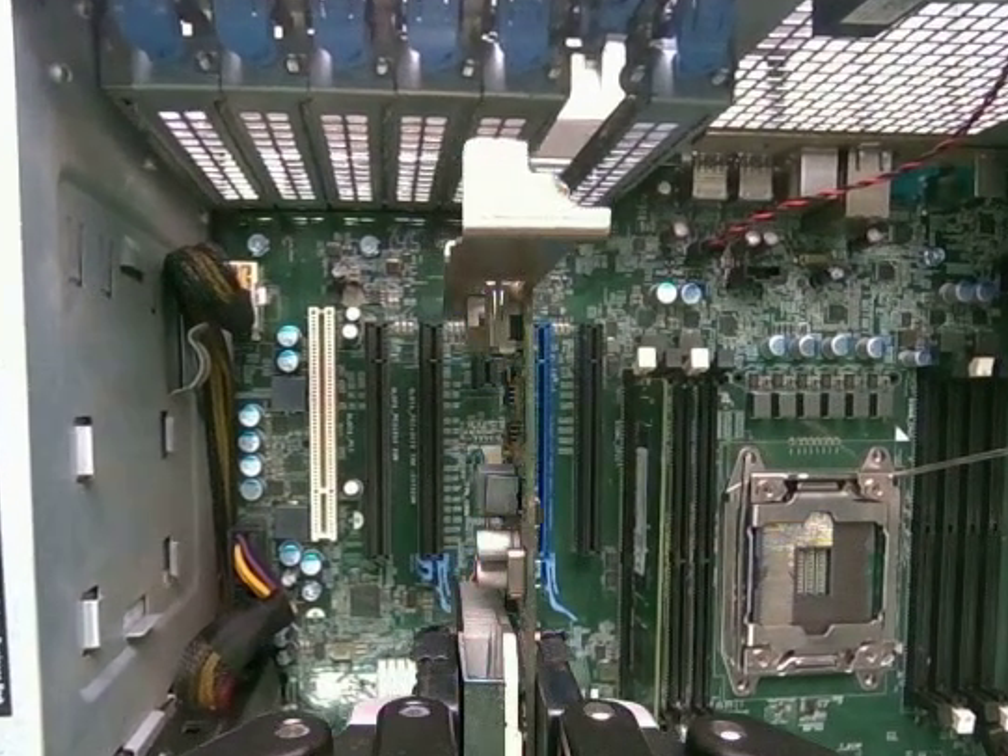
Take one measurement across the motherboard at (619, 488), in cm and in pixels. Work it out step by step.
Real size: about 31.2 cm
Edge pixels: (241, 478), (1001, 499)
Size in the image = sqrt((1001 - 241)^2 + (499 - 478)^2) = 760 px
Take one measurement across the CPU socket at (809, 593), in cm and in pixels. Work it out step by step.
Real size: about 8.4 cm
Edge pixels: (808, 471), (811, 674)
Size in the image = sqrt((811 - 808)^2 + (674 - 471)^2) = 203 px
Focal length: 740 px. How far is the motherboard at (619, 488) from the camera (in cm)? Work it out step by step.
Distance from the camera = focal length * real size / size in the image = 740 * 31.2 / 760 = 30.4 cm
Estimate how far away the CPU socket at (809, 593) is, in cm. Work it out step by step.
Distance from the camera = focal length * real size / size in the image = 740 * 8.4 / 203 = 30.6 cm
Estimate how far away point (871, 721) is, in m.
0.31
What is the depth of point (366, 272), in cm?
27.9
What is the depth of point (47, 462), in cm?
14.2
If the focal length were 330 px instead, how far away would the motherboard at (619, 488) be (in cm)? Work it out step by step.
Distance from the camera = focal length * real size / size in the image = 330 * 31.2 / 760 = 13.5 cm
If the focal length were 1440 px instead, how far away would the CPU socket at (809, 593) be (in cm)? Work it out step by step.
Distance from the camera = focal length * real size / size in the image = 1440 * 8.4 / 203 = 59.6 cm
